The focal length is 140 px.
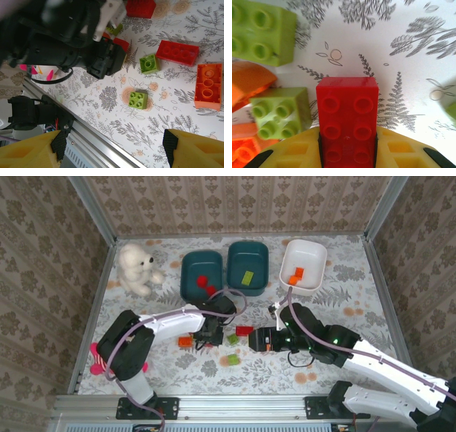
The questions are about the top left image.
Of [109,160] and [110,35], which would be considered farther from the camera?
[110,35]

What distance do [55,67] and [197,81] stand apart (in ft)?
1.287

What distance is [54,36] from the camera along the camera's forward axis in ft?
0.455

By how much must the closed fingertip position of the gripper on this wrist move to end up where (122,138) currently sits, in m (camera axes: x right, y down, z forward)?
(0.019, 0.086, 0.210)

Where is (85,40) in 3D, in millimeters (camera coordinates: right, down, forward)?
(-33, -51, 161)

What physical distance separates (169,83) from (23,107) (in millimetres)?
362

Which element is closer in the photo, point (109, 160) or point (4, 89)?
point (109, 160)

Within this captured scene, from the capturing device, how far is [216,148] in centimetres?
6.7

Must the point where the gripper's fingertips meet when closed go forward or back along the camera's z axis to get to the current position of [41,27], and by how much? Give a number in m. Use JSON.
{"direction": "forward", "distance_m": 0.036}

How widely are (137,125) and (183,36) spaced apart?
0.644ft

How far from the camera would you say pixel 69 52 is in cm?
18.8

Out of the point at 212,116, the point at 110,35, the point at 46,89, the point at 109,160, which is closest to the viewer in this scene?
the point at 212,116

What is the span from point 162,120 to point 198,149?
0.203 metres

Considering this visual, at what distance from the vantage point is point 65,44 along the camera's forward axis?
0.174 m

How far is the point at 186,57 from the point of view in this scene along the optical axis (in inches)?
8.84

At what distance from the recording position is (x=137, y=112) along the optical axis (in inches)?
11.40

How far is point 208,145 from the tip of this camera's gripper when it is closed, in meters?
0.054

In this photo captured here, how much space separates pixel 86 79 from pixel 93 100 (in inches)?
2.57

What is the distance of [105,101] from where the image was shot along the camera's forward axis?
1.128 ft

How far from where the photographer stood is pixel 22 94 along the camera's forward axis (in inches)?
25.44

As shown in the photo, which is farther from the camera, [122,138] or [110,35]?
[110,35]

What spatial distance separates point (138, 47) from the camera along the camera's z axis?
30.4cm

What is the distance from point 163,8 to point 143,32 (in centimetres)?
6.1

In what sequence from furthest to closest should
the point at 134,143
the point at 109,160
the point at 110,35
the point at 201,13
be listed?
1. the point at 110,35
2. the point at 109,160
3. the point at 134,143
4. the point at 201,13

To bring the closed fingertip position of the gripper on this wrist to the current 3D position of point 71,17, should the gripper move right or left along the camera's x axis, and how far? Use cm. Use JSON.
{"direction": "left", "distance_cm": 3.9}

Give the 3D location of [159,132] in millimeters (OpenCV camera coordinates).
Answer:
(88, 91, 258)

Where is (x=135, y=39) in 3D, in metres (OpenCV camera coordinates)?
(0.052, -0.101, 0.311)
